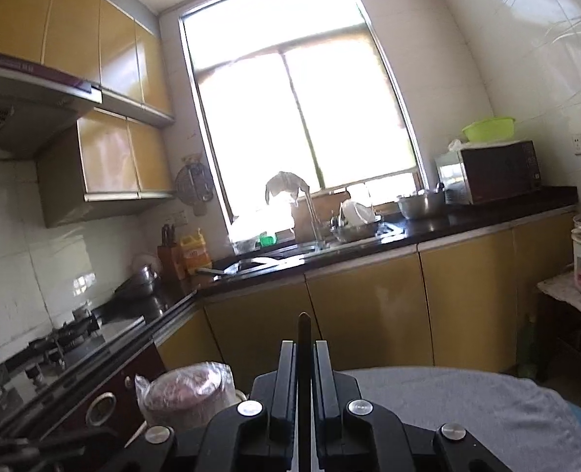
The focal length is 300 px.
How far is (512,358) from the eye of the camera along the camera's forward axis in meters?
0.997

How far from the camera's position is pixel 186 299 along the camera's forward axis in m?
1.036

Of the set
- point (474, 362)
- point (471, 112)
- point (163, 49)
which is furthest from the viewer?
point (163, 49)

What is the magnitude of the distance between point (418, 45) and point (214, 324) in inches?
73.98

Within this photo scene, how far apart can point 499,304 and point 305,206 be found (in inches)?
41.04

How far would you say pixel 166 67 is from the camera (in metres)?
1.627

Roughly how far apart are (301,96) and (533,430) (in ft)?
5.830

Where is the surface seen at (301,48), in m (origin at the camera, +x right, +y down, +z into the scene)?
(0.055, -1.165, 1.591)

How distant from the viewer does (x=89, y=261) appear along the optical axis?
48.51 inches

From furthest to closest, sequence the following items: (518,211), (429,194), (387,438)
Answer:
(429,194) > (518,211) > (387,438)

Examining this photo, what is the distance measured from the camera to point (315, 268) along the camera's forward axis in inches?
42.33

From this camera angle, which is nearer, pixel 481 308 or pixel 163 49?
pixel 481 308

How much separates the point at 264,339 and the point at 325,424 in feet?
3.644

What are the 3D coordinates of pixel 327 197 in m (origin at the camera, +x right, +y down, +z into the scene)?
(0.201, -0.213, 1.625)

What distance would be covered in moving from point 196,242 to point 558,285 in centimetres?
176.5

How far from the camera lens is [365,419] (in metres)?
0.067

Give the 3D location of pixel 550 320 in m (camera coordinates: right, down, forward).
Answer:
(1.099, 0.316, 0.872)

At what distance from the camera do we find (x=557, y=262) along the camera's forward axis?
2.943 feet

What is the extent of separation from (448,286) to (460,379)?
64.1 cm

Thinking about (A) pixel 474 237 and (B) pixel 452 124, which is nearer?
(A) pixel 474 237

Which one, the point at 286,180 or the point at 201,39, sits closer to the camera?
the point at 286,180

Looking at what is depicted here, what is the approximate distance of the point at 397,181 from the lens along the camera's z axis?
160.9cm

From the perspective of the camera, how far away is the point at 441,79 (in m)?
1.439
